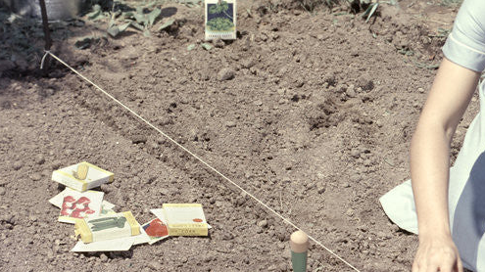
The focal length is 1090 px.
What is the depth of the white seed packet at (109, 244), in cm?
324.6
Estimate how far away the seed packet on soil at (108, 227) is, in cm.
328.7
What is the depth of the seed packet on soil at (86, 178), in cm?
353.7
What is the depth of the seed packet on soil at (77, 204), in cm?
342.4
